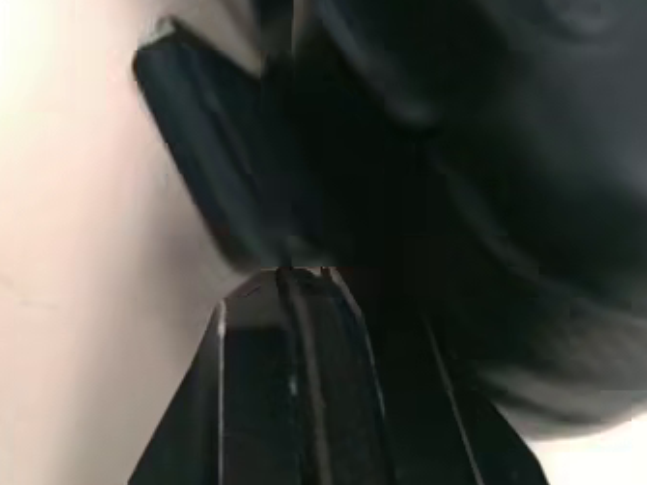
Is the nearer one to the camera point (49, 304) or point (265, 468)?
point (265, 468)

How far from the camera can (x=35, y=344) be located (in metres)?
0.120

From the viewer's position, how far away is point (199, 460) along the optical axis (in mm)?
61

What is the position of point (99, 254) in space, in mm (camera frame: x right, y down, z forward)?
(-36, 2, 120)

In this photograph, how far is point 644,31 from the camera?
2.35 inches

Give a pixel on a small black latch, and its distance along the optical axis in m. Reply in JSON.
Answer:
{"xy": [211, 138], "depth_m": 0.101}

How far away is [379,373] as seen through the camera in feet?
0.223

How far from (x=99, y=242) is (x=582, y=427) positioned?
0.076 m

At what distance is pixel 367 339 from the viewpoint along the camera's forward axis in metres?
0.070

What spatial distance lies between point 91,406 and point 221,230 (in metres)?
0.037

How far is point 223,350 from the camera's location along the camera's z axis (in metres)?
0.069

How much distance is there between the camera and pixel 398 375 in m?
0.068

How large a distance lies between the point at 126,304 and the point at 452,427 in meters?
0.064

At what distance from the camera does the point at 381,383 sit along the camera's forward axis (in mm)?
67

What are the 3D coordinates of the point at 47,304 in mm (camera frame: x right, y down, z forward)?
(-46, 10, 122)

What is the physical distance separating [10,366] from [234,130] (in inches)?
2.25
